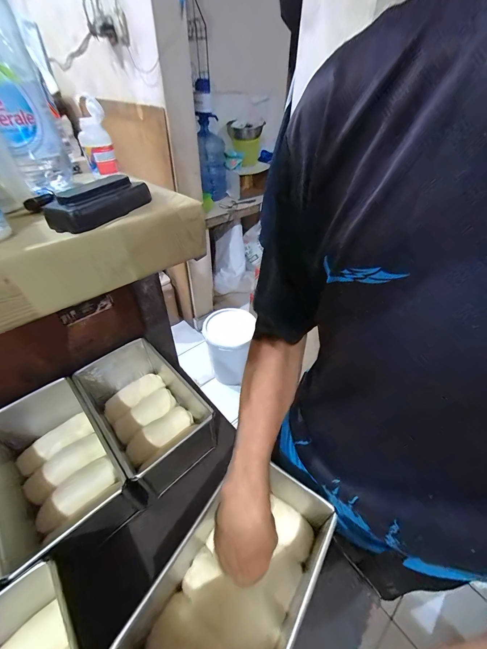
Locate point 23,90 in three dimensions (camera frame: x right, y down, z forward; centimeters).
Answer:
(-23.7, -25.1, 28.0)

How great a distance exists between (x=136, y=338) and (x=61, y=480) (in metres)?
0.282

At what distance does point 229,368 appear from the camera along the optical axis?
143.7 centimetres

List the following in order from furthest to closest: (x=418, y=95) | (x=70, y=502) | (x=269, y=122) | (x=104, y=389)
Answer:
(x=269, y=122) → (x=104, y=389) → (x=70, y=502) → (x=418, y=95)

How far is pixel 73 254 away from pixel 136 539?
461 mm

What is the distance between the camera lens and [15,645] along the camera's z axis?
0.329 m

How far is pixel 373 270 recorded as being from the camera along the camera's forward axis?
0.175 meters

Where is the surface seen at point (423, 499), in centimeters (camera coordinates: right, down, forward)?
(16.0, 15.6, 23.3)

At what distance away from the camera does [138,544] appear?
42.6 centimetres

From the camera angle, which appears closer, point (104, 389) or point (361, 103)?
point (361, 103)

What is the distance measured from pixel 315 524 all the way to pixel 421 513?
0.238 metres

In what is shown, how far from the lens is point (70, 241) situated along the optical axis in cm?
23.3

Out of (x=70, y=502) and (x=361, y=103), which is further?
(x=70, y=502)

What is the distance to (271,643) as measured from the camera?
0.331m

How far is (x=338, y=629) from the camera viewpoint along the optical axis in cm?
35.9

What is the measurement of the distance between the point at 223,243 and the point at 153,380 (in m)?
1.437

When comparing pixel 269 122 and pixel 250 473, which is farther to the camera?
pixel 269 122

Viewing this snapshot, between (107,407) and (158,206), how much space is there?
1.531ft

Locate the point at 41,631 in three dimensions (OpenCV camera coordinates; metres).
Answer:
(-0.261, 0.396, 0.338)

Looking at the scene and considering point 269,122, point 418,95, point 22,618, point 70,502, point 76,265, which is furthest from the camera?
point 269,122

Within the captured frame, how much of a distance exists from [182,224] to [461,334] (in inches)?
11.17

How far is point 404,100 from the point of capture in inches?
6.03

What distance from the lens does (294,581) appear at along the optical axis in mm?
379
